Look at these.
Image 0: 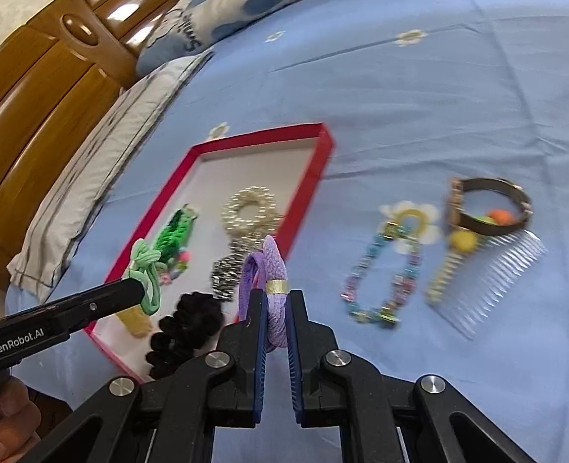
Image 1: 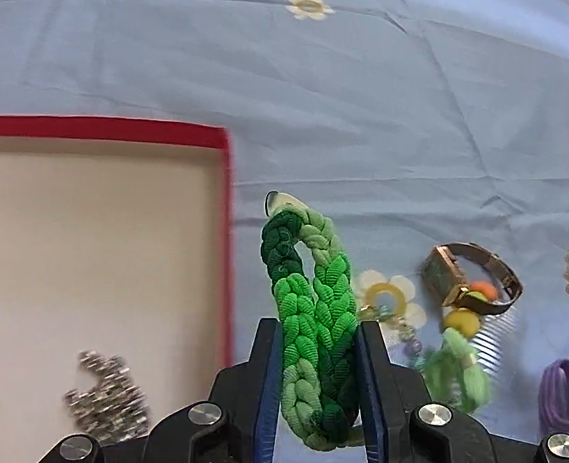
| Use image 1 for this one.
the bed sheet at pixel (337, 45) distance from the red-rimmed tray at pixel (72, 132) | 23.7 cm. |
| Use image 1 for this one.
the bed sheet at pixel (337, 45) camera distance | 35.5 cm. |
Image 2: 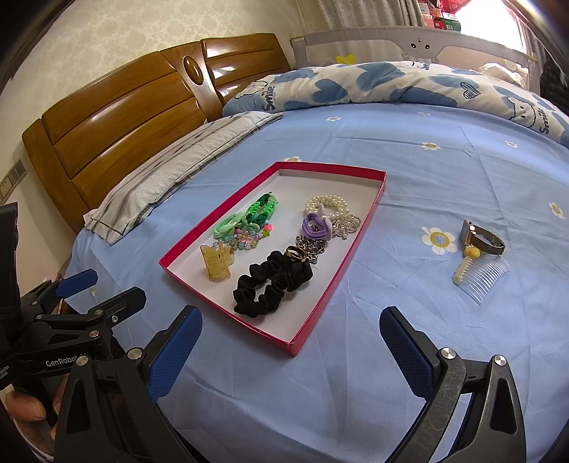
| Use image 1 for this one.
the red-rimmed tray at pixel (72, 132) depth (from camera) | 24.1 cm. |
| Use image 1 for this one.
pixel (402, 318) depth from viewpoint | 23.2 cm. |
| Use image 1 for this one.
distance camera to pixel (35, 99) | 26.6 cm. |
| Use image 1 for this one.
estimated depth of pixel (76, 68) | 28.7 cm. |
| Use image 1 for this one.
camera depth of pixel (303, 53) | 34.0 cm. |
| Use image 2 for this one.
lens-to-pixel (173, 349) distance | 7.4 cm. |
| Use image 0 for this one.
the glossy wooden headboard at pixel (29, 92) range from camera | 68.0 cm. |
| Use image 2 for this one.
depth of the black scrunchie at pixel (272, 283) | 20.0 cm. |
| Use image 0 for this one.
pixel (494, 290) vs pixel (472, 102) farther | Pixel (472, 102). |
